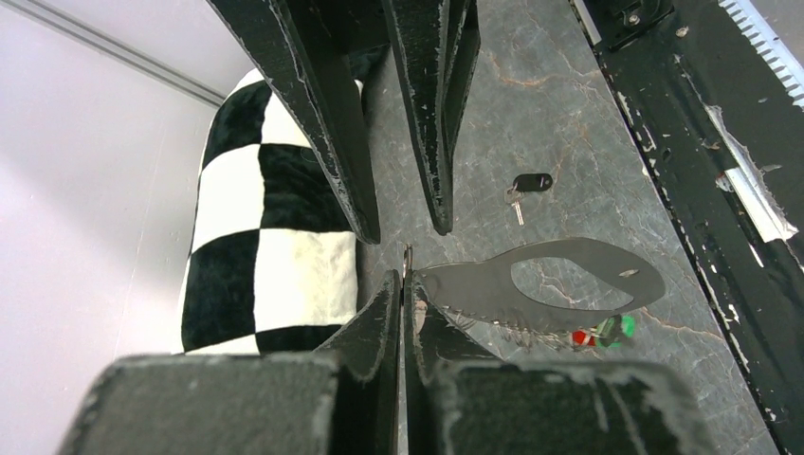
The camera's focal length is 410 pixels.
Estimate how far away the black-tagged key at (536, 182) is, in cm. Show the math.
Real span: about 4.7 cm
Edges: (513, 182), (552, 182)
Apparent span = 552 - 513 = 39 px
Depth = focal length * real span / apparent span = 410 * 4.7 / 39 = 49.4 cm
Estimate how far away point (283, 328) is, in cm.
51.8
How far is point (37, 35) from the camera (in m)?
0.722
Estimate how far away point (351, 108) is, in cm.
14.4
